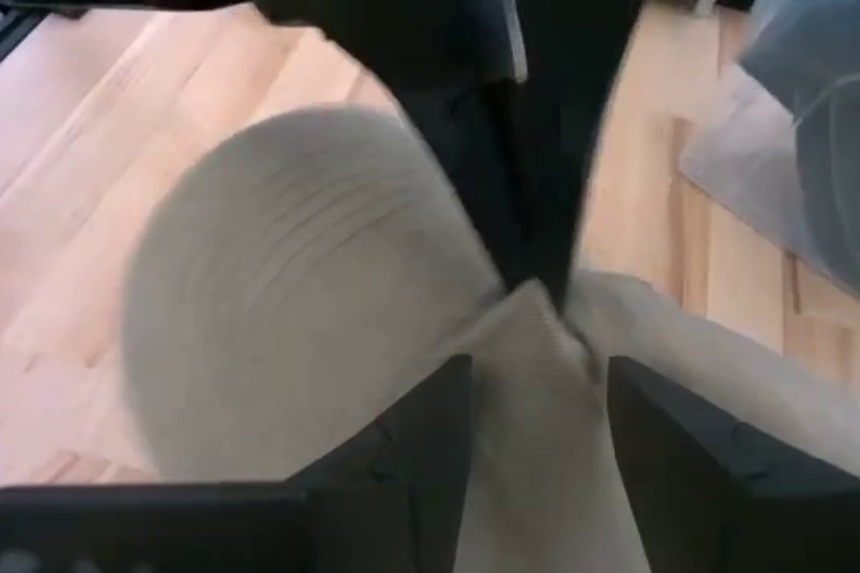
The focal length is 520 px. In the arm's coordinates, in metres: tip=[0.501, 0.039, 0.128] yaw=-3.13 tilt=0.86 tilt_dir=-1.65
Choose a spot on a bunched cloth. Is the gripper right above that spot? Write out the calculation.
Bunched cloth: pixel (539, 319)
Where the gripper would land: (548, 377)
Error right in the image ~ -0.003 m
Error up in the image ~ 0.011 m
Image right, in the arm's axes = (cos(yaw), sin(yaw)) = (cos(-3.13), sin(-3.13)) = (-1.000, -0.012)
Image up, in the arm's axes = (-sin(yaw), cos(yaw)) = (0.012, -1.000)
Move = error right * image right + error up * image up = -0.003 * (-1.000, -0.012) + 0.011 * (0.012, -1.000) = (0.003, -0.011) m
Goal = tip + move = (0.501, 0.039) + (0.003, -0.011) = (0.504, 0.028) m
Distance to move = sqrt(0.003**2 + (-0.011)**2) = 0.011 m
Lined up (within 0.02 m)? 0.011 < 0.02, so yes
